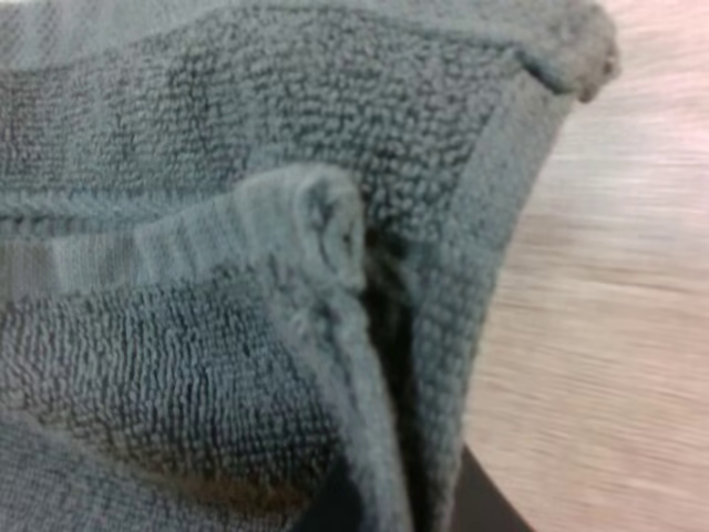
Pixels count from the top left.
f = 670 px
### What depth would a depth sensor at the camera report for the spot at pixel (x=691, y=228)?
Roughly 14.5 centimeters.

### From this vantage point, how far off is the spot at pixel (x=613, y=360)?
Roughly 15.1 centimeters.

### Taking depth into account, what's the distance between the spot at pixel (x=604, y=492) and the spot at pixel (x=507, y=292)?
Roughly 5.1 centimeters.

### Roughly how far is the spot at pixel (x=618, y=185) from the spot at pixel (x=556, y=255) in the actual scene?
Roughly 2.0 centimeters.

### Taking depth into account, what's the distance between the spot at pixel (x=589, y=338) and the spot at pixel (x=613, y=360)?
Roughly 0.7 centimeters.

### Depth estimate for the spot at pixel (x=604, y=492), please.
Roughly 15.5 centimeters.

